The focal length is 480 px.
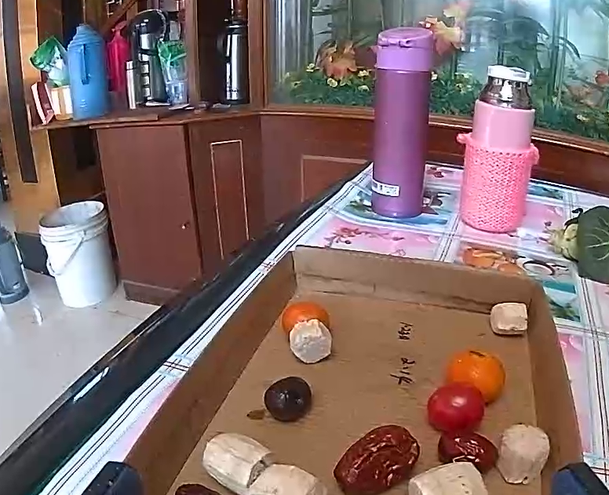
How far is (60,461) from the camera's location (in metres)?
0.240

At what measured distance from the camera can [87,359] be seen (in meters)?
1.554

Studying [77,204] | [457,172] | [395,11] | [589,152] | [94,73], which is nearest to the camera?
[457,172]

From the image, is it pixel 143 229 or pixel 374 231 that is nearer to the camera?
pixel 374 231

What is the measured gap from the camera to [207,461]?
0.218 metres

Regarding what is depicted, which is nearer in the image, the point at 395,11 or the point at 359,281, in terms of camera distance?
the point at 359,281

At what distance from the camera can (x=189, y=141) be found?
4.939 ft

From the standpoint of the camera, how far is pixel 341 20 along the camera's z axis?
1402mm

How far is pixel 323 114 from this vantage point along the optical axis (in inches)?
56.83

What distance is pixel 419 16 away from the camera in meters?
1.305

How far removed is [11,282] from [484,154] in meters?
2.109

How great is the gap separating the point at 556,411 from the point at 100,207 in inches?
76.83

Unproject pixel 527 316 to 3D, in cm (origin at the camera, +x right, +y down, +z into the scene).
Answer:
(17.3, 5.0, 34.4)

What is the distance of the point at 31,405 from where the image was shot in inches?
52.78

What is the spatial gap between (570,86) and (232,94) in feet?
3.613

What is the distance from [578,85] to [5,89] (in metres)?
2.268

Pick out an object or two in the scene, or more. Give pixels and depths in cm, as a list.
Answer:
- red tomato [456, 407]: 23.9 cm
- pink-sleeved flask [497, 160]: 48.4 cm
- brown cardboard tray [552, 360]: 26.7 cm
- purple flask [400, 124]: 52.6 cm
- dark plum [288, 398]: 26.0 cm

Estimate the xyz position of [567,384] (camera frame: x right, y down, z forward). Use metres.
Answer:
(0.147, 0.073, 0.232)
